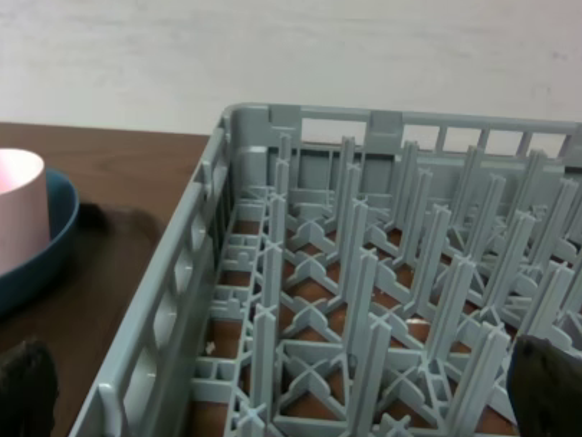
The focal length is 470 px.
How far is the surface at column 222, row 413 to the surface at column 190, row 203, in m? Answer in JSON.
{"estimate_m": 0.123}
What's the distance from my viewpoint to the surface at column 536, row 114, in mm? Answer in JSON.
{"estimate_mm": 559}
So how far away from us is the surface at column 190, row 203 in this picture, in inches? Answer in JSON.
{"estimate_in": 10.7}
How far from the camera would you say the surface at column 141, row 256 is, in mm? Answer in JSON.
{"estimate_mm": 383}
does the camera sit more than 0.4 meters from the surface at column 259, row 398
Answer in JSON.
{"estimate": false}
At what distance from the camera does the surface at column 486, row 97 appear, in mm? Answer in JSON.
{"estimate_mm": 552}
